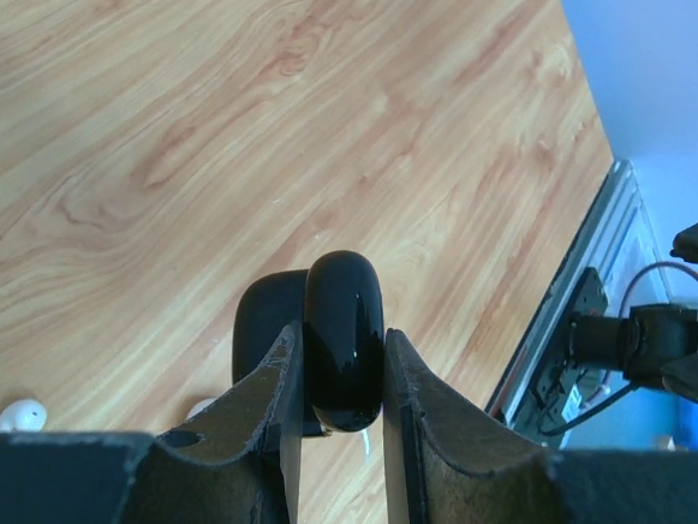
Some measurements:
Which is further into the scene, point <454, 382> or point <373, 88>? point <454, 382>
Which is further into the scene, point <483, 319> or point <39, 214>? point <483, 319>
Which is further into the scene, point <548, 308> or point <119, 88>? point <548, 308>
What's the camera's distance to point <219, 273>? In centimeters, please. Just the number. 32.0
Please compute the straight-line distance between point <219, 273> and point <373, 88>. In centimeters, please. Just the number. 19.7
